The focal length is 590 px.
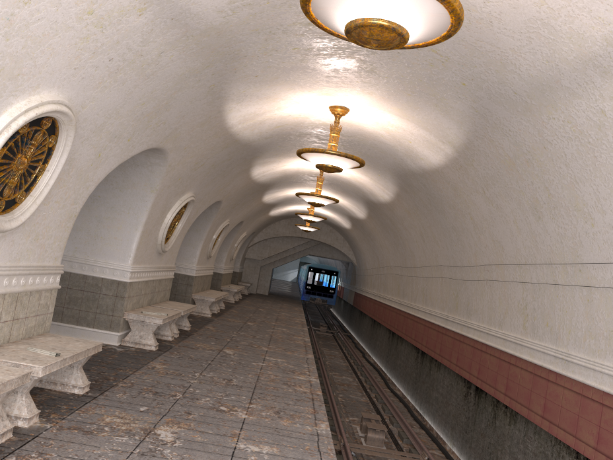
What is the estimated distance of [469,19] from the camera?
16.1ft

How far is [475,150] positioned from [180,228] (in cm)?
601

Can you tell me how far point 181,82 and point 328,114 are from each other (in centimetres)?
323

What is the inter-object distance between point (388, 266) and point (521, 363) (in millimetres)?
10899

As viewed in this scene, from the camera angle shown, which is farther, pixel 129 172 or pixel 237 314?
pixel 237 314

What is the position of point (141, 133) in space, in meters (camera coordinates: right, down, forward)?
(-1.86, -1.09, 6.61)

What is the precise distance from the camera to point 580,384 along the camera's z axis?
19.8ft

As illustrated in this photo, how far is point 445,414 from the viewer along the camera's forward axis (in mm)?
10797

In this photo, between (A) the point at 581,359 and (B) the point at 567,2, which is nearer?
(B) the point at 567,2

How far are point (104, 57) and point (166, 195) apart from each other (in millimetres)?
4710

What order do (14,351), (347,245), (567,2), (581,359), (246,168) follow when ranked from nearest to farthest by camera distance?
(567,2)
(14,351)
(581,359)
(246,168)
(347,245)

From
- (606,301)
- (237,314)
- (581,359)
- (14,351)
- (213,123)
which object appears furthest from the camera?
(237,314)

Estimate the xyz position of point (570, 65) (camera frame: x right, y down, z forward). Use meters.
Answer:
(2.06, -1.29, 4.60)

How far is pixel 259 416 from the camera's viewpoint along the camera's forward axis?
6245 mm

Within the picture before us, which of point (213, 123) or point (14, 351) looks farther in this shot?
point (213, 123)

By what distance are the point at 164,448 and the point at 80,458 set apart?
72cm

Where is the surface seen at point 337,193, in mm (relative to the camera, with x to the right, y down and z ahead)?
(909, -1061, 16990)

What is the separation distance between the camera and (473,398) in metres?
9.44

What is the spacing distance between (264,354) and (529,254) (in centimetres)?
508

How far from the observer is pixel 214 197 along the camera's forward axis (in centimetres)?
1266

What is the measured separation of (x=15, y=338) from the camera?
547 cm

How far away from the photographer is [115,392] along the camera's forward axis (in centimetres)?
617

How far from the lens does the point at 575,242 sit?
613 centimetres
